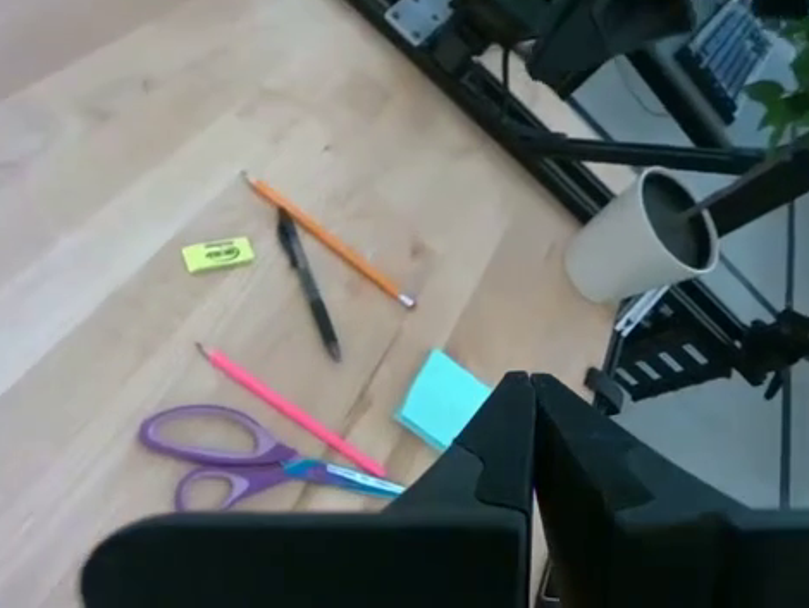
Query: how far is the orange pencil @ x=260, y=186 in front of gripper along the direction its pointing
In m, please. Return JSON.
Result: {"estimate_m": 0.383}
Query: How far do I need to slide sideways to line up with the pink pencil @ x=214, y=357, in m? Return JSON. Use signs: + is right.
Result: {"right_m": -0.205}
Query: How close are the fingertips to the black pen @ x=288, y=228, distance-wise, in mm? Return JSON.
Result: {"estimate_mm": 414}
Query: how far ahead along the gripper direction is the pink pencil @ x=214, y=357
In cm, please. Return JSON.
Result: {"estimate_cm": 26.8}
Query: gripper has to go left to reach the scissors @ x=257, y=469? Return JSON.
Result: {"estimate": true}
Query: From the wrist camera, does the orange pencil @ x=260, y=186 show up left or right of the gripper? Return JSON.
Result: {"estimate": "left"}
